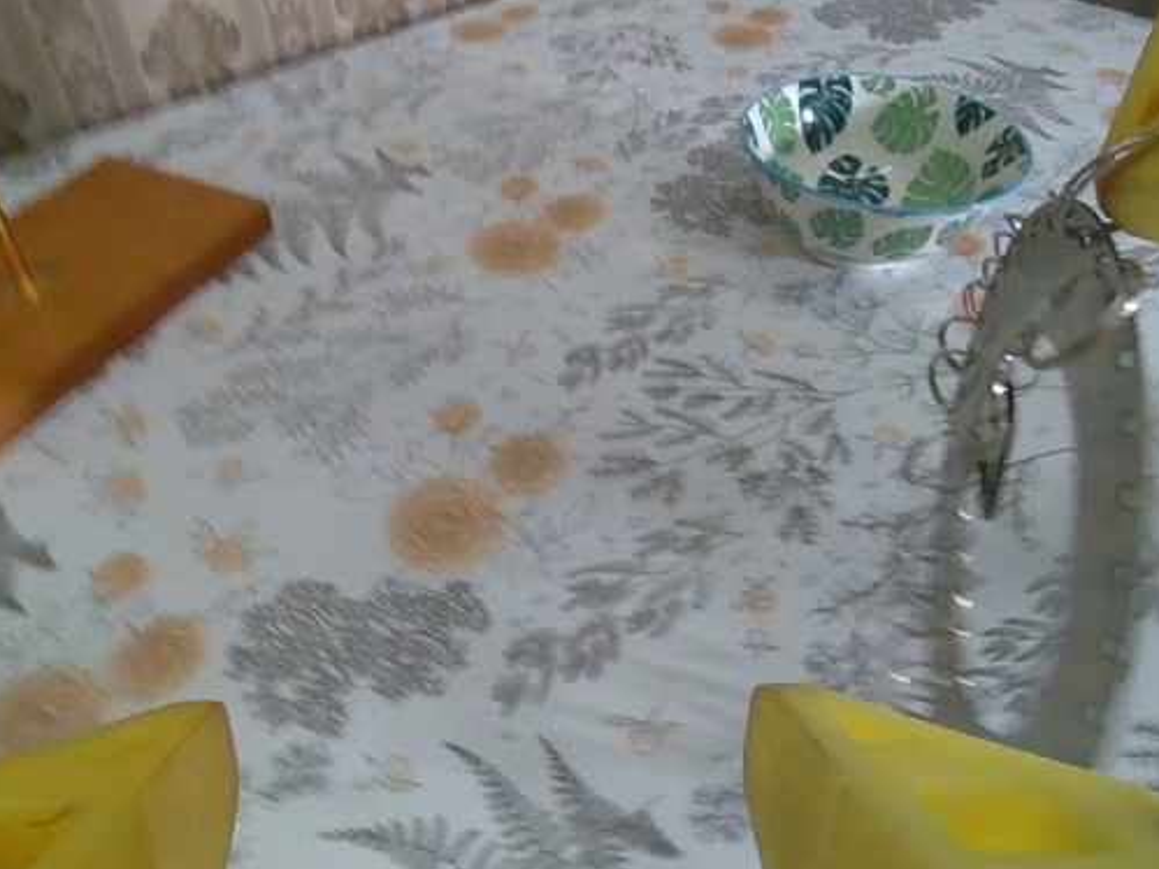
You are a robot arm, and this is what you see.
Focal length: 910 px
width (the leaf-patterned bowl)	11.4 centimeters.
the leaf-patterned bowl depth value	44.8 centimeters.
